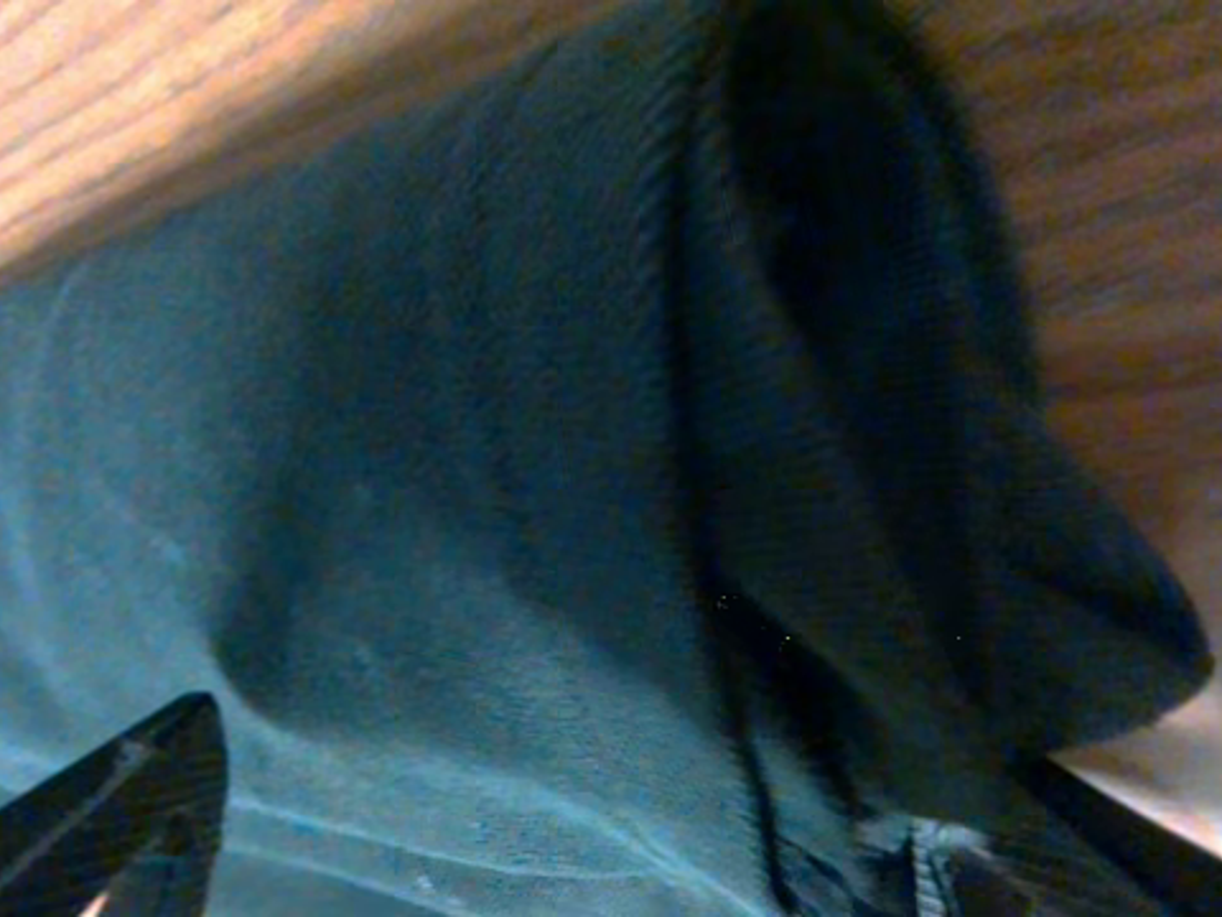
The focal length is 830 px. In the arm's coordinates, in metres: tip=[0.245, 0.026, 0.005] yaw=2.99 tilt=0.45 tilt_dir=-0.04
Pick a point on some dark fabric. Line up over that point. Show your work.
Dark fabric: at (510, 454)
Going straight down, the gripper lands at: (548, 758)
Error right in the image ≈ -0.004 m
Error up in the image ≈ 0.038 m
Image right, in the arm's axes = (cos(yaw), sin(yaw)) = (cos(2.99), sin(2.99)) = (-0.989, 0.151)
Image up, in the arm's axes = (-sin(yaw), cos(yaw)) = (-0.151, -0.989)
Move = error right × image right + error up × image up = -0.004 × (-0.989, 0.151) + 0.038 × (-0.151, -0.989) = (-0.002, -0.038) m
Goal = tip + move = (0.245, 0.026) + (-0.002, -0.038) = (0.243, -0.012) m
Distance to move = √((-0.002)² + (-0.038)²) = 0.038 m
Lined up before moving (within 0.02 m)? 0.038 ≥ 0.02, so no
